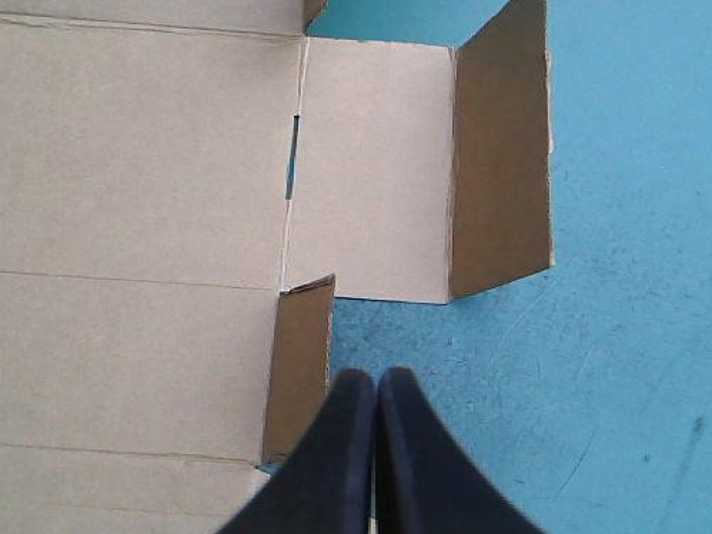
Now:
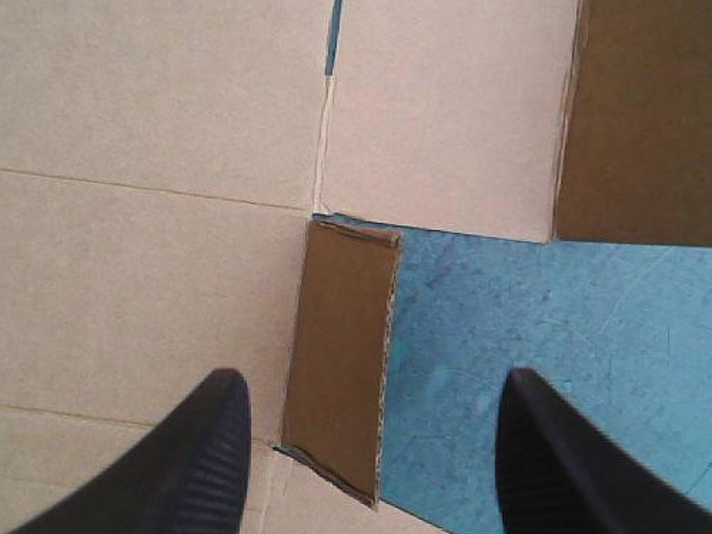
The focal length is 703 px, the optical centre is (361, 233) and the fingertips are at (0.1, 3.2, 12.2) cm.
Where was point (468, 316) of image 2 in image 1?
[395, 359]
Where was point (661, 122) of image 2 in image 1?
[499, 208]
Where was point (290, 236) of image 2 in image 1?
[264, 308]
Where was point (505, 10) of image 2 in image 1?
[404, 153]
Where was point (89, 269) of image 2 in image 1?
[118, 341]
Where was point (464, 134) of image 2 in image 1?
[383, 233]
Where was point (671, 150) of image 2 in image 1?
[505, 222]
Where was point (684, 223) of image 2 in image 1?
[515, 264]
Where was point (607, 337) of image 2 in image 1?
[494, 368]
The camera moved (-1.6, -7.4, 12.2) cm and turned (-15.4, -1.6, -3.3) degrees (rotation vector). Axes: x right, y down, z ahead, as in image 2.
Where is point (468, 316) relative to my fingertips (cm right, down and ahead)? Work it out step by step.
Same point in image 1: (395, 359)
Lens distortion: small
Without the rotation = (395, 359) rotated by (15.4, 1.6, 3.3) degrees = (412, 171)
Disparity in y = 171 - 316 = -145 px
Pixels from centre = 171 - 233 = -62 px
Depth = (focal length * move down - pixels from centre * move ahead) / disparity = (703 * (-7.4) - (-62) * 12.2) / (-145) = (-5202.2 - (-756.4)) / (-145) = -4445.8 / (-145) = 30.7 cm
Right of the camera = (x - centre x) * depth / focal length = (468 - 361) * 30.7 / 703 = 4.7 cm
Down from the camera = (y - centre y) * depth / focal length = (316 - 233) * 30.7 / 703 = 3.6 cm
Offset = (right, down, depth) - fingertips = (4.7, 3.6, 30.7) - (0.1, 3.2, 12.2) = (4.6, 0.4, 18.5) cm
Between the fingers? no
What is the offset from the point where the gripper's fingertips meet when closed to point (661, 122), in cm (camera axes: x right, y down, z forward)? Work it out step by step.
Same point in image 1: (499, 208)
Lens distortion: small
Without the rotation = (499, 208) rotated by (15.4, 1.6, 3.3) degrees = (533, 21)
Disparity in x = 533 - 661 = -128 px
Pixels from centre = 533 - 361 = 172 px
Depth = (focal length * move right - pixels from centre * move ahead) / disparity = (703 * (-1.6) - 172 * 12.2) / (-128) = (-1124.8 - 2098.4) / (-128) = -3223.2 / (-128) = 25.2 cm
Right of the camera: about 10.6 cm
Down from the camera: about -4.0 cm
Offset = (right, down, depth) - fingertips = (10.6, -4.0, 25.2) - (0.1, 3.2, 12.2) = (10.5, -7.2, 13.0) cm
Between the fingers? no
